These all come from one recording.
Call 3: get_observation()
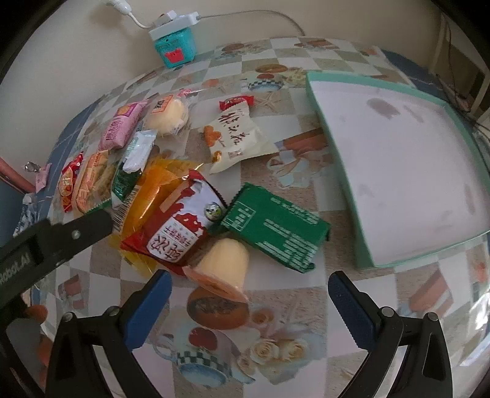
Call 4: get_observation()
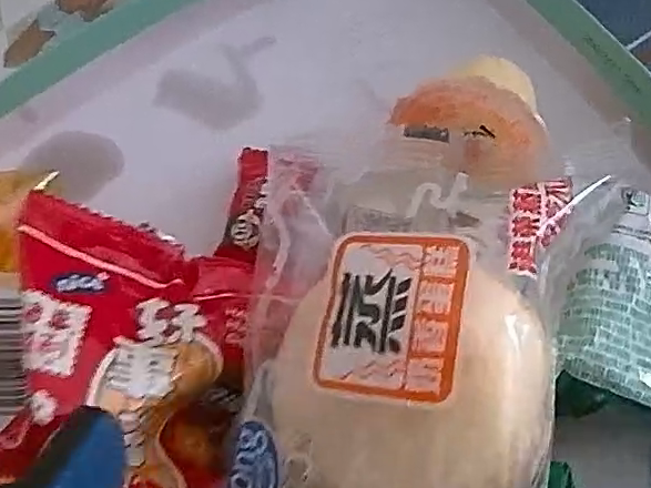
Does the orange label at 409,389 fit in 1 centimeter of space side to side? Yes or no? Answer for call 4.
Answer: No
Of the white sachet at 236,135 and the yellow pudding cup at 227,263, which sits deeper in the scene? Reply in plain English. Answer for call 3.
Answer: It would be the white sachet.
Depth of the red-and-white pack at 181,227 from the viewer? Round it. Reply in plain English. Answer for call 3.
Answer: Estimated at 13 centimeters.
